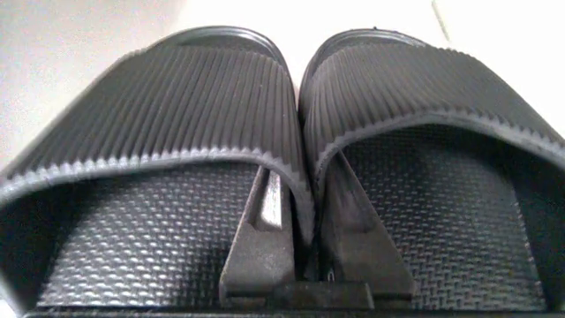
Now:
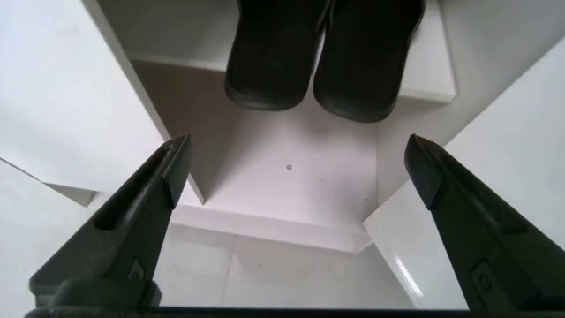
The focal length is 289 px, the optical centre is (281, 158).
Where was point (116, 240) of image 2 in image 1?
on the gripper
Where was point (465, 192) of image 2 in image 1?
on the gripper
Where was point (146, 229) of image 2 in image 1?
on the gripper
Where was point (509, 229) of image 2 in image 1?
on the gripper
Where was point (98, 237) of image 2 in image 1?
on the gripper
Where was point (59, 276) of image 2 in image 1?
on the gripper
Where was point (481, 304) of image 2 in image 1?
on the gripper
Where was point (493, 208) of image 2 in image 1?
on the gripper
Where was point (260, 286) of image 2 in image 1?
out of view
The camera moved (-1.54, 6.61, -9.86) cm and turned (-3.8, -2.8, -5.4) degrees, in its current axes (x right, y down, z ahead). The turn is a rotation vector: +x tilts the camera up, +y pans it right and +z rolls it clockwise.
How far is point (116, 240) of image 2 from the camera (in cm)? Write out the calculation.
In image 1: it moves with the camera, so can't triangulate
Estimated depth: about 7.0 cm
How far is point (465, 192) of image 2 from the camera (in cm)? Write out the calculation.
In image 1: it moves with the camera, so can't triangulate
Estimated depth: about 8.8 cm
